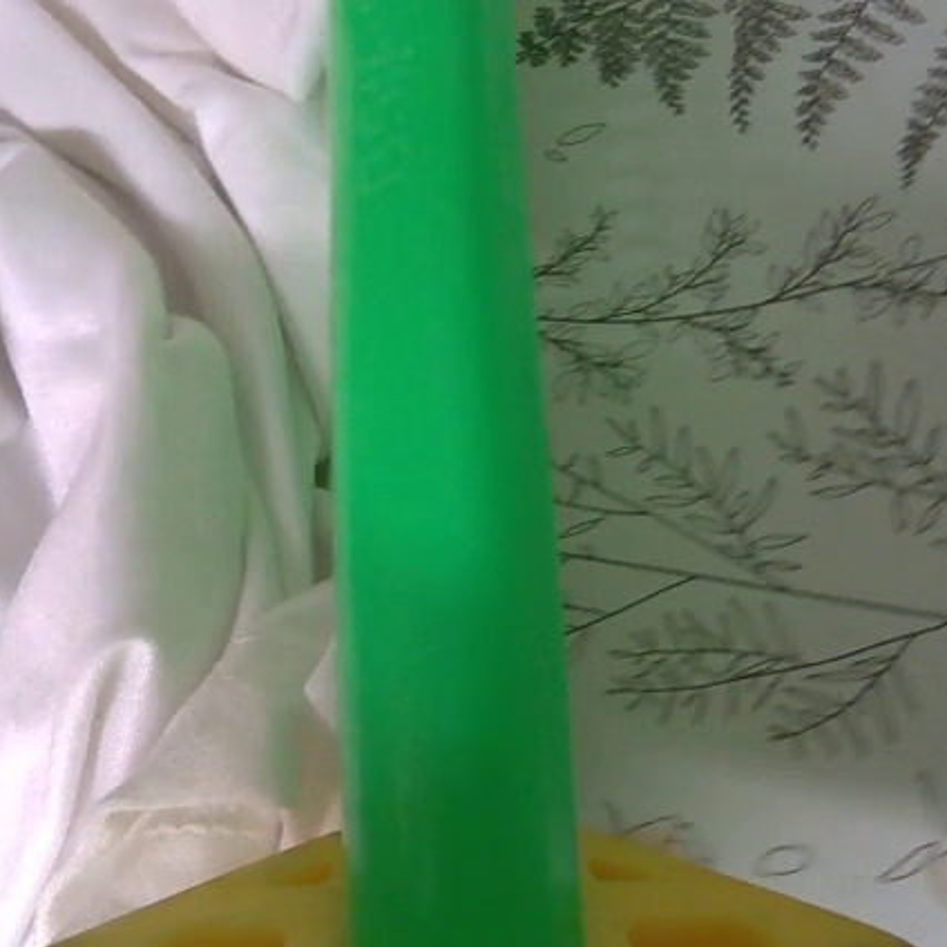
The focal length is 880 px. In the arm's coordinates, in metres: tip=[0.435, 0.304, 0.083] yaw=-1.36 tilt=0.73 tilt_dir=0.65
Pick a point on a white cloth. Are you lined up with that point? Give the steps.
White cloth: at (30, 400)
Where the gripper would land if lowered vertically: (588, 811)
Gap right in the image ≈ -0.060 m
Gap up in the image ≈ 0.061 m
Image right, in the arm's axes = (cos(yaw), sin(yaw)) = (cos(-1.36), sin(-1.36)) = (0.209, -0.978)
Image up, in the arm's axes = (-sin(yaw), cos(yaw)) = (0.978, 0.209)
Move = gap right × image right + gap up × image up = -0.060 × (0.209, -0.978) + 0.061 × (0.978, 0.209) = (0.047, 0.071) m
Goal = tip + move = (0.435, 0.304) + (0.047, 0.071) = (0.482, 0.375) m
Length of the move = √(0.047² + 0.071²) = 0.085 m
Lined up (within 0.02 m)? 0.085 ≥ 0.02, so no
